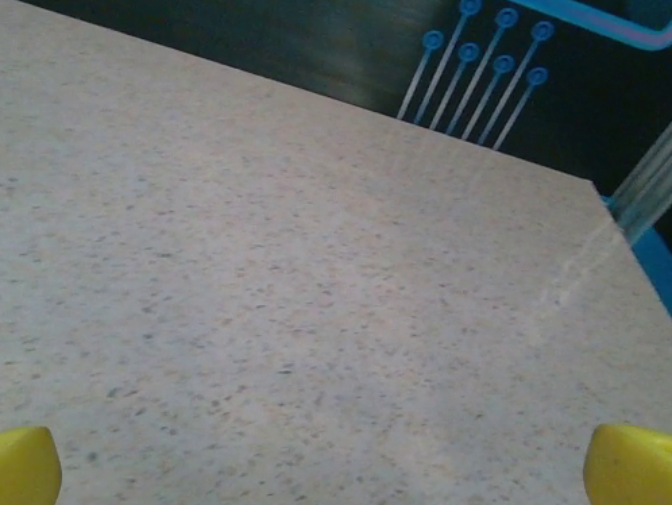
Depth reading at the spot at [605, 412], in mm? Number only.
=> 337
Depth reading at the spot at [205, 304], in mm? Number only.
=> 296
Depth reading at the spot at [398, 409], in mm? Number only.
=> 286
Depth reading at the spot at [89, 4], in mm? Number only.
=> 494
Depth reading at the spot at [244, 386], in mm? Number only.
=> 265
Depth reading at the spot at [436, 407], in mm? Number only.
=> 296
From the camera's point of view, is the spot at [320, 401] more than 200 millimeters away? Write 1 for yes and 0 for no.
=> 1
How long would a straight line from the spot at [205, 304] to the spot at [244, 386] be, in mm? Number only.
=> 57
